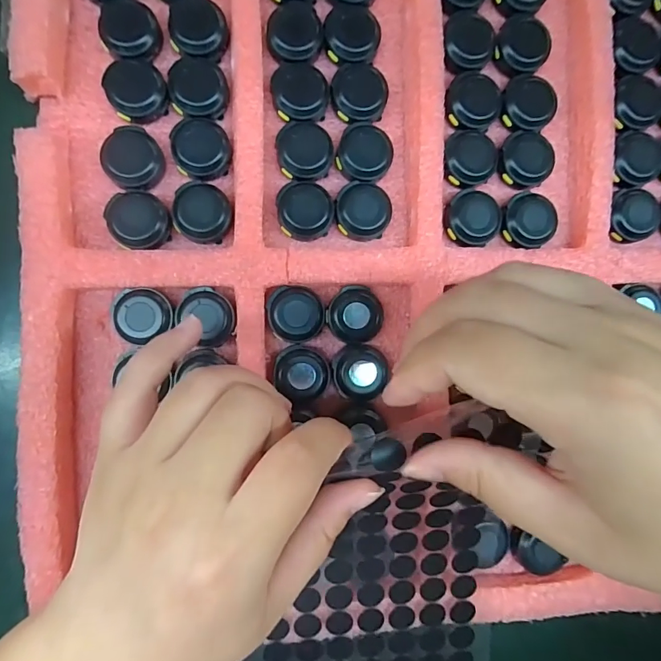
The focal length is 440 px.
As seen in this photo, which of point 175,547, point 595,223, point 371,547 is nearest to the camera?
point 175,547

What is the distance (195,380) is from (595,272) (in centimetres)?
22.1

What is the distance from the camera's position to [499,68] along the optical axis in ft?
0.813

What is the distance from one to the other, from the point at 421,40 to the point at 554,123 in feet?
0.302

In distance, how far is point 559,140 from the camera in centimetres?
25.5

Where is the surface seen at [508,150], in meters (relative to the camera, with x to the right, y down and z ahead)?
(0.098, -0.099, 0.241)

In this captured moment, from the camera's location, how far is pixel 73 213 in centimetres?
22.7

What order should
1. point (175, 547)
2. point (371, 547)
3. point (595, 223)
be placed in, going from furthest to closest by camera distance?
point (595, 223), point (371, 547), point (175, 547)

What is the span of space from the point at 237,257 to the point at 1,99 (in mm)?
186

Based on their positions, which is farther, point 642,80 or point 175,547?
point 642,80

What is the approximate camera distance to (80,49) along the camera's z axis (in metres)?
0.229

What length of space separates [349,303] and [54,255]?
146 millimetres

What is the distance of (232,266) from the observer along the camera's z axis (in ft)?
0.737

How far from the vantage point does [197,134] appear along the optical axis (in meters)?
0.223

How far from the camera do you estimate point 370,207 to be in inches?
9.15

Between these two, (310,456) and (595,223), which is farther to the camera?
(595,223)

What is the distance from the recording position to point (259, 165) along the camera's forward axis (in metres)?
0.228

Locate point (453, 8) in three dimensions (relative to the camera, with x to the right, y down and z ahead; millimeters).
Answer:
(67, -175, 238)

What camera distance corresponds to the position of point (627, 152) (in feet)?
0.806

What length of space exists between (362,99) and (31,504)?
0.260 meters

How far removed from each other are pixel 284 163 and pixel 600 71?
0.183 m

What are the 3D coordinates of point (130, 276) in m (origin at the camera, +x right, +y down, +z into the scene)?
(-0.100, -0.027, 0.219)
